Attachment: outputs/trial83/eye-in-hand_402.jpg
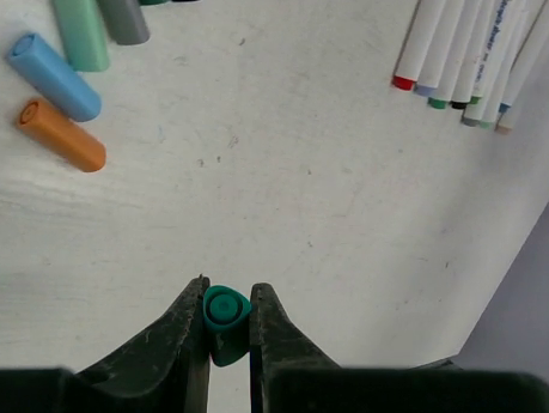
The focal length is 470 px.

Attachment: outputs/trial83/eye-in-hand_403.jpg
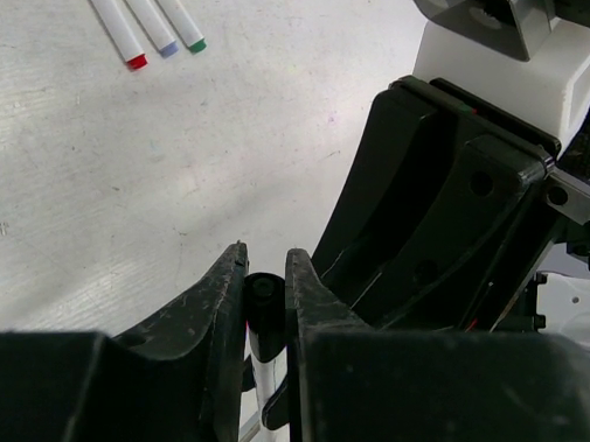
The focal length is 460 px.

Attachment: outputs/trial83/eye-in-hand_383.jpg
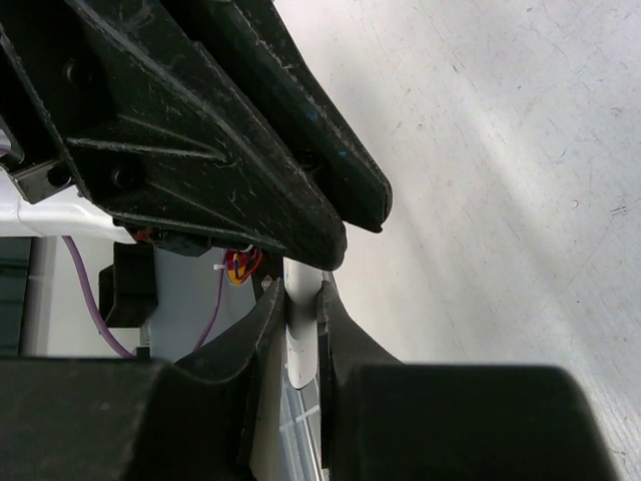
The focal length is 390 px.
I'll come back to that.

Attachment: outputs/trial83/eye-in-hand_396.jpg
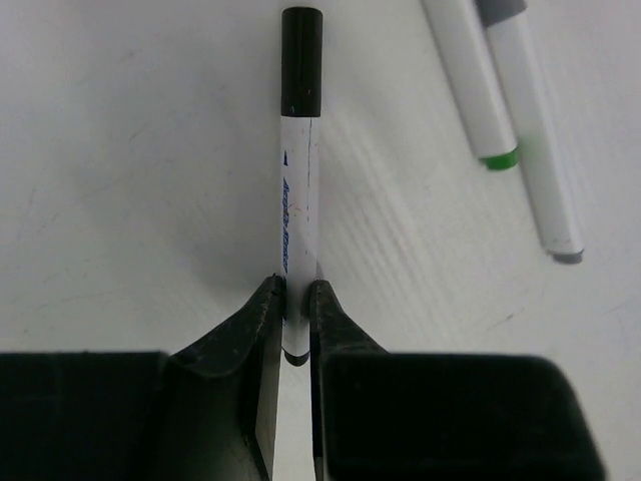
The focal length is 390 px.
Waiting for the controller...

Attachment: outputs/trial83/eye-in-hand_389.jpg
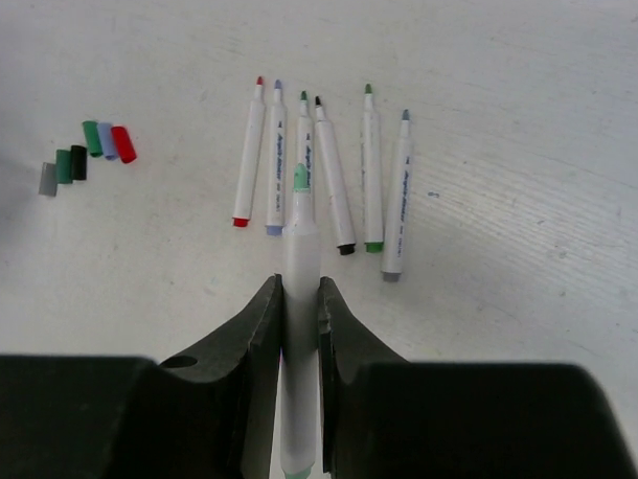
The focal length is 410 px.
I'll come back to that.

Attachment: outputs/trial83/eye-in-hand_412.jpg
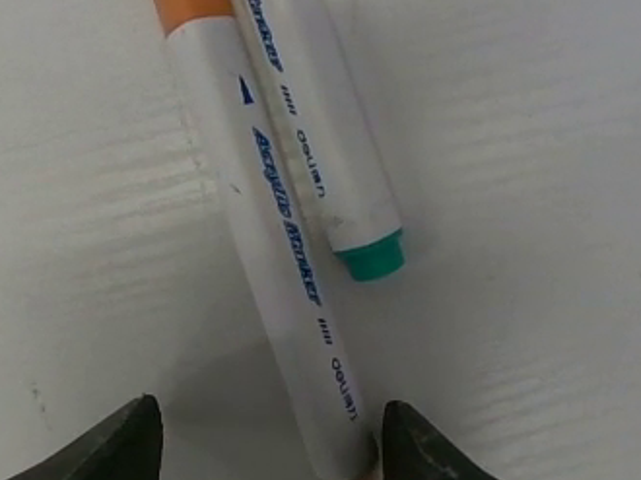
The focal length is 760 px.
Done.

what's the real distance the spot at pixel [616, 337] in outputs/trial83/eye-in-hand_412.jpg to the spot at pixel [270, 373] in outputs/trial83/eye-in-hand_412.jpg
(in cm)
Around 6.8 centimeters.
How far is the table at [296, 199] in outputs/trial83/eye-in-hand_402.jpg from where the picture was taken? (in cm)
Somewhere near 28.2 centimeters.
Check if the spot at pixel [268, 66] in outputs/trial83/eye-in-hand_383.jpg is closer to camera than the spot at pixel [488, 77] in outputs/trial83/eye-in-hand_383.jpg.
yes
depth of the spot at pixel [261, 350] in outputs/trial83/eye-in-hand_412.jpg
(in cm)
That's 14.9 centimeters.
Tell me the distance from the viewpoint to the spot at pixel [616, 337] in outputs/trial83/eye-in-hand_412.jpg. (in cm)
14.7 centimeters or so.
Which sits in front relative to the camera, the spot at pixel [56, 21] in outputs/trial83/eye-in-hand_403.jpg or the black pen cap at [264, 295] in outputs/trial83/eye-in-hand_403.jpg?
The black pen cap at [264, 295] in outputs/trial83/eye-in-hand_403.jpg is nearer the lens.
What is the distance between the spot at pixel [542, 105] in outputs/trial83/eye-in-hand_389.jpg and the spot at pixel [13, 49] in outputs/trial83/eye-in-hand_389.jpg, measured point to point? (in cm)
Looks like 47.6 centimeters.
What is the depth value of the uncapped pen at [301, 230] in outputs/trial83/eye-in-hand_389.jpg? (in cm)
14.0 centimeters from the camera.
